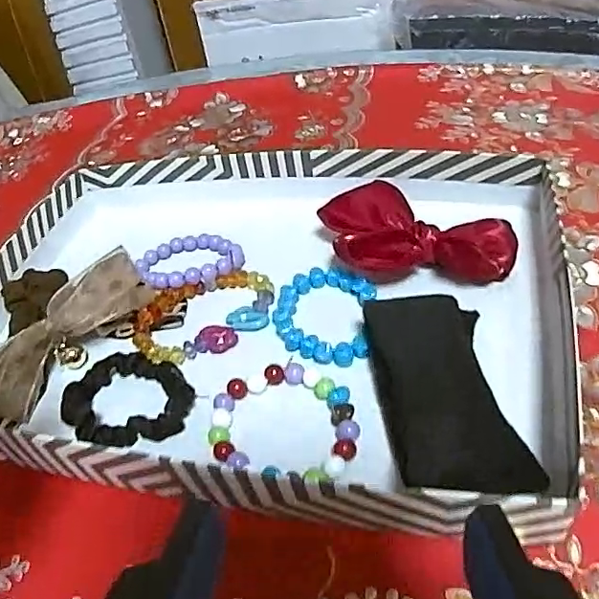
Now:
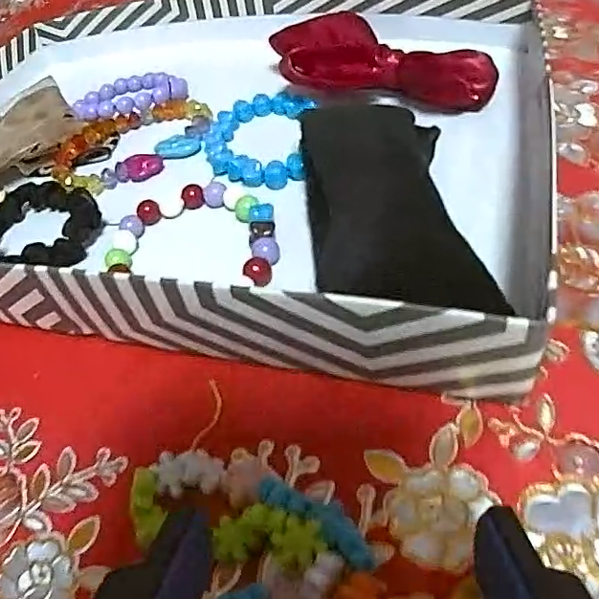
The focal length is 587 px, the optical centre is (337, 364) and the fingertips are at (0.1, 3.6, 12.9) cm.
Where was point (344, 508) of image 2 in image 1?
out of view
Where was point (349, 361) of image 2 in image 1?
[430, 526]
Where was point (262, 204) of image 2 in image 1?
[339, 387]
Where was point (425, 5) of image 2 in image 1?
[449, 171]
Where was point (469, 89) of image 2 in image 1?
[495, 264]
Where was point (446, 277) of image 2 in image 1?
[502, 463]
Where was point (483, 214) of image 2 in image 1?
[516, 386]
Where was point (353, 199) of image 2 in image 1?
[420, 391]
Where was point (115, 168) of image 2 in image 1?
[194, 341]
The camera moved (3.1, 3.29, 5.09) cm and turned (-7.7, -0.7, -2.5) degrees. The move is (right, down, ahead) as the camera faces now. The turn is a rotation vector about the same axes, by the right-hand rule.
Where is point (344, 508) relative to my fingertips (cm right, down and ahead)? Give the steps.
Match in image 1: out of view, so can't triangulate
Depth ≈ 14.5 cm
Right of the camera = (x − centre x) × depth ÷ focal length = (344 − 337) × 14.5 ÷ 587 = 0.2 cm
Down from the camera = (y − centre y) × depth ÷ focal length = (508 − 364) × 14.5 ÷ 587 = 3.6 cm
From the fingertips = (right, down, depth) − fingertips = (0.2, 3.6, 14.5) − (0.1, 3.6, 12.9) = (0.1, 0.0, 1.6) cm
Between the fingers? no
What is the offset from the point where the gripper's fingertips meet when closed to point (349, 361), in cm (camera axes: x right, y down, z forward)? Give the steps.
Match in image 1: (430, 526)
Lens distortion: too large to triangulate
Depth ≈ 15.6 cm
Right of the camera = (x − centre x) × depth ÷ focal length = (349 − 337) × 15.6 ÷ 587 = 0.3 cm
Down from the camera = (y − centre y) × depth ÷ focal length = (361 − 364) × 15.6 ÷ 587 = -0.1 cm
From the fingertips = (right, down, depth) − fingertips = (0.3, -0.1, 15.6) − (0.1, 3.6, 12.9) = (0.2, -3.7, 2.7) cm
Between the fingers? no
